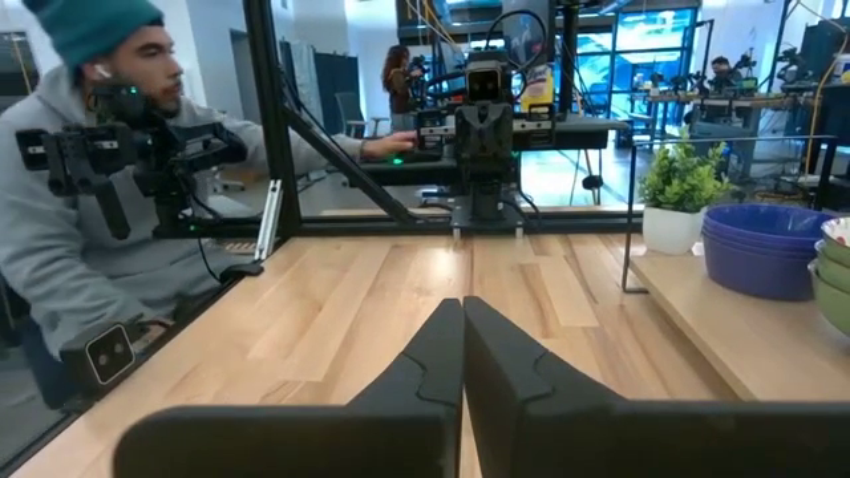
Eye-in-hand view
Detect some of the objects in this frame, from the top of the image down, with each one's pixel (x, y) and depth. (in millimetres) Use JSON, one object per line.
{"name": "potted green plant", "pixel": [679, 185], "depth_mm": 580}
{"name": "purple bowl", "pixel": [777, 225], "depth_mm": 445}
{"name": "purple bowl", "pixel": [760, 246], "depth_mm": 394}
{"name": "purple bowl", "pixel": [765, 250], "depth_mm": 392}
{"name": "green bowl", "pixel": [840, 254], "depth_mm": 297}
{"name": "green bowl", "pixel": [837, 275], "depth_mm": 300}
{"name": "purple bowl", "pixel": [764, 276], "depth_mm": 404}
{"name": "green bowl", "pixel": [833, 304], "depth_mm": 307}
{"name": "wooden shelf", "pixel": [764, 349], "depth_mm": 330}

